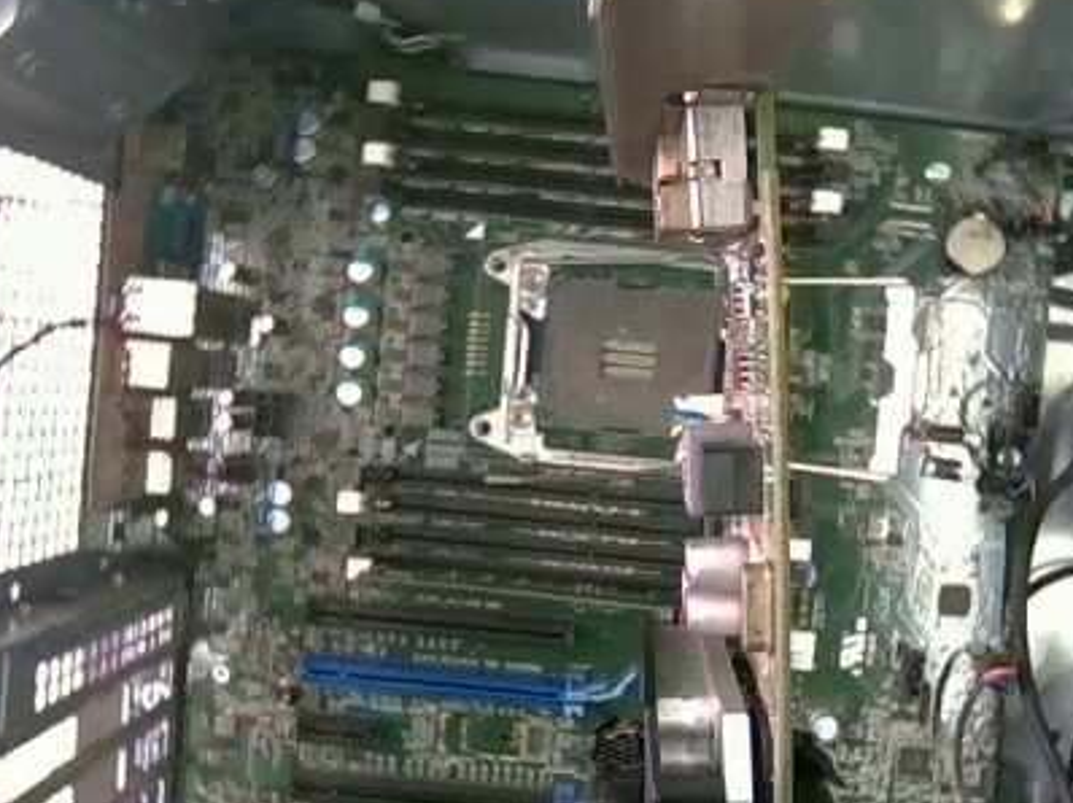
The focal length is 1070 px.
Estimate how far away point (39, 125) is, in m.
0.274
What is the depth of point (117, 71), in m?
0.278
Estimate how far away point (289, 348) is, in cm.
36.0
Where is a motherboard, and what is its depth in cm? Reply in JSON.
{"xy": [465, 456], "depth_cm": 36.2}
